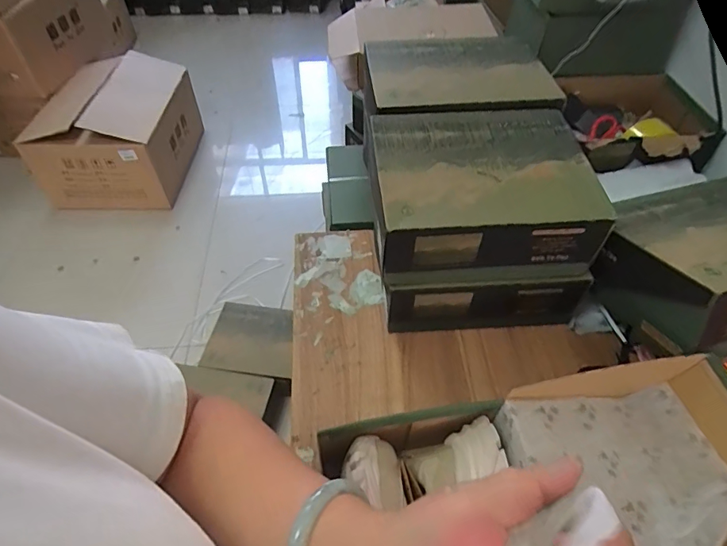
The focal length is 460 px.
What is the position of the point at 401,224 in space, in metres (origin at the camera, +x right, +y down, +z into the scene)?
(0.052, -0.067, 0.634)

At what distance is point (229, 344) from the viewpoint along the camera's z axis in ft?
4.994

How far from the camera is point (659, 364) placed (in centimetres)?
61.3

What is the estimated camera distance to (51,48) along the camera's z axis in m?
2.131

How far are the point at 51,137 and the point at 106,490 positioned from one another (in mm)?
2166

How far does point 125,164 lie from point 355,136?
39.64 inches

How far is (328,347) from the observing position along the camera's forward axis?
2.600ft

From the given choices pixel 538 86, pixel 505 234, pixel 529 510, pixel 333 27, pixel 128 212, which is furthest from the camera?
pixel 128 212

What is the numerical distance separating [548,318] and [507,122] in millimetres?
345

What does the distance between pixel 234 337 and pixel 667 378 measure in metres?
1.221

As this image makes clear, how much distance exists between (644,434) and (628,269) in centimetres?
23.3

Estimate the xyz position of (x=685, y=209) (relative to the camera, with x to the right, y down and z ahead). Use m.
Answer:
(0.514, -0.101, 0.736)

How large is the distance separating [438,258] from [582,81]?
812mm

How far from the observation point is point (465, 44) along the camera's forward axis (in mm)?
929

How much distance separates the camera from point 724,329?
602 millimetres

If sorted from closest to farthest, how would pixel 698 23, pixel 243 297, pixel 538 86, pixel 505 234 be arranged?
pixel 505 234 < pixel 538 86 < pixel 698 23 < pixel 243 297

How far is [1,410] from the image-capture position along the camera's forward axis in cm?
19.5

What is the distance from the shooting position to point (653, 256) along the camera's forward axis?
65.1 centimetres

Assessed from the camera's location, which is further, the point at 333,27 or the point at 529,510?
the point at 333,27

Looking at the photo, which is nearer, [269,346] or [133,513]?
[133,513]

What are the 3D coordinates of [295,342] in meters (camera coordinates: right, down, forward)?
(-0.118, 0.120, 0.799)

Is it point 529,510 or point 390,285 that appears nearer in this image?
point 529,510

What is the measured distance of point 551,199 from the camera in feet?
2.109
